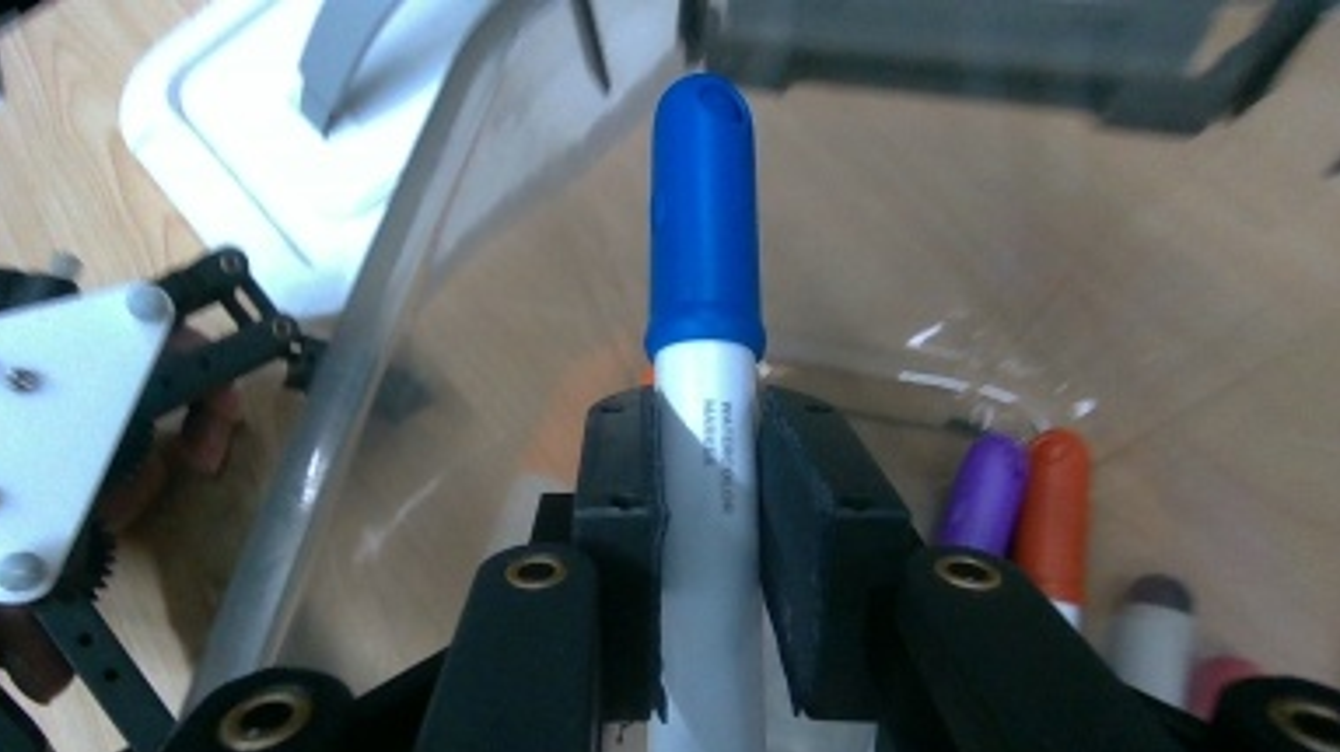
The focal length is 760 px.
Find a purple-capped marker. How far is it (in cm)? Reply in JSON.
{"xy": [988, 491], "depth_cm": 19.7}
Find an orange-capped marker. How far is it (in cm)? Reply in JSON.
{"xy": [1054, 508], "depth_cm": 19.6}
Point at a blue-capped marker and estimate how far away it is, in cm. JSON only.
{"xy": [704, 225], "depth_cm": 11.9}
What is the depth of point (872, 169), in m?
0.257
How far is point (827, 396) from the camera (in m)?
0.234
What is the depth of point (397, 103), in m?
0.293
